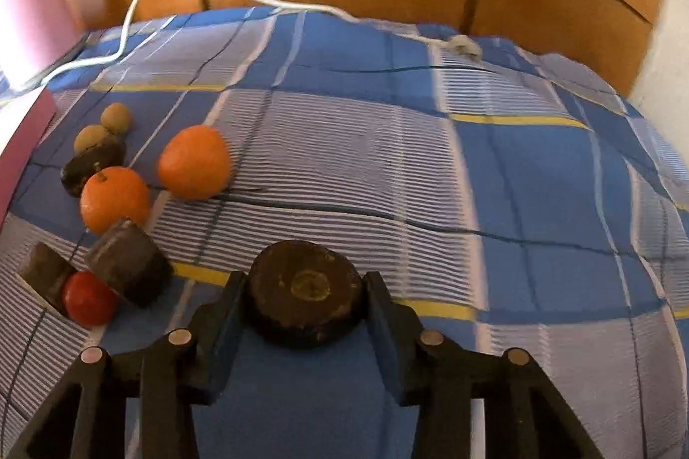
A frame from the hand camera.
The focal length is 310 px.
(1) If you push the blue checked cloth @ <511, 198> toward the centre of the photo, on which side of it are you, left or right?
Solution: right
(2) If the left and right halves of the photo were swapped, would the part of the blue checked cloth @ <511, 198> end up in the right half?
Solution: no
